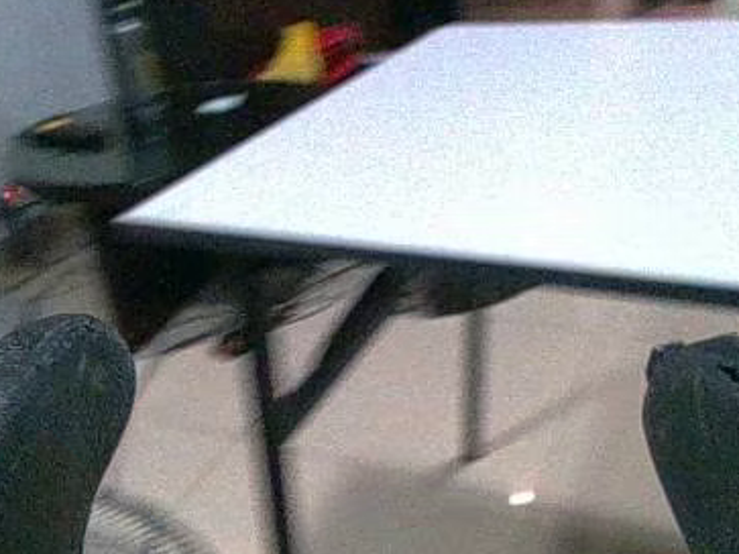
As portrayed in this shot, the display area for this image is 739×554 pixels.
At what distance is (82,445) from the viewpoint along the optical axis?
0.08 meters

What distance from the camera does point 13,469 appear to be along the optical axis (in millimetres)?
66

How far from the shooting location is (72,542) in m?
0.08

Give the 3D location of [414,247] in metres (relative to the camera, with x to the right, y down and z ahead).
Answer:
(0.026, -0.017, 0.501)

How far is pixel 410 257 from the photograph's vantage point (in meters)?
0.50

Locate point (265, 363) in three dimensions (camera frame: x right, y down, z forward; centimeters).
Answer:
(-8.4, 7.0, 66.5)

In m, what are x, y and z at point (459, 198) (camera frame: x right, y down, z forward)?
(0.059, -0.052, 0.566)

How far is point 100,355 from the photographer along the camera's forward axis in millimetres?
88

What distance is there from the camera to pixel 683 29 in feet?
3.08

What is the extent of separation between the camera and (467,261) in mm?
483

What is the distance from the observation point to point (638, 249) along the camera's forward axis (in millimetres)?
470

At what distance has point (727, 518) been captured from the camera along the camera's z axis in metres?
0.08
